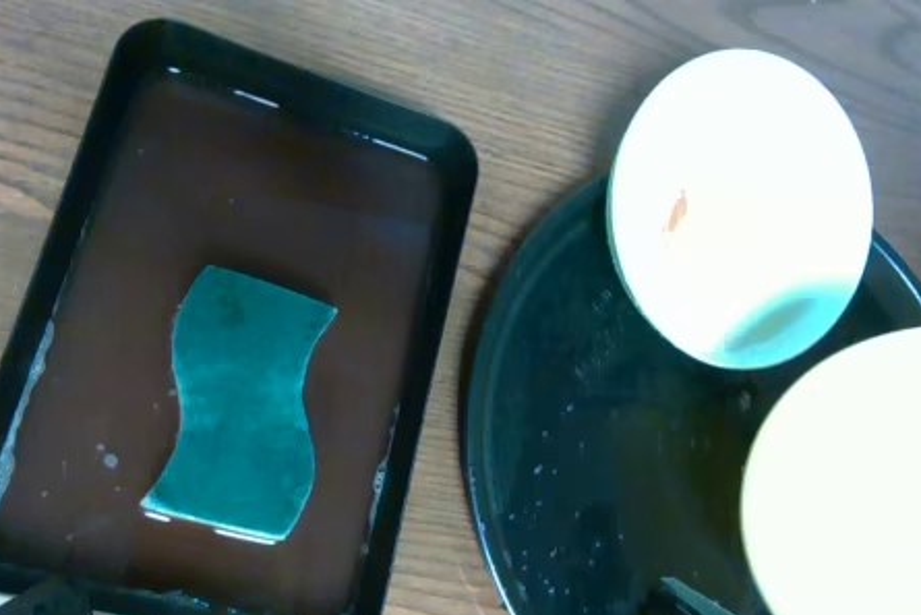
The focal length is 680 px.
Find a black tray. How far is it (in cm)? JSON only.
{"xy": [547, 477], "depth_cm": 36.8}
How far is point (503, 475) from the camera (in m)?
0.36
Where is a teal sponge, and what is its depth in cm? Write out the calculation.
Pixel: (241, 404)
Edges: (220, 532), (266, 282)
Size in the image = √((266 - 220)² + (532 - 282)²) = 254 px
Real size ≈ 12.2 cm
Depth = focal length × real size / size in the image = 680 × 12.2 / 254 = 32.7 cm
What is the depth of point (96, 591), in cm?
30.1
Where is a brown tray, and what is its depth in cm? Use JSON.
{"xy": [112, 311], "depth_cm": 32.4}
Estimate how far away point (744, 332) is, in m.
0.41
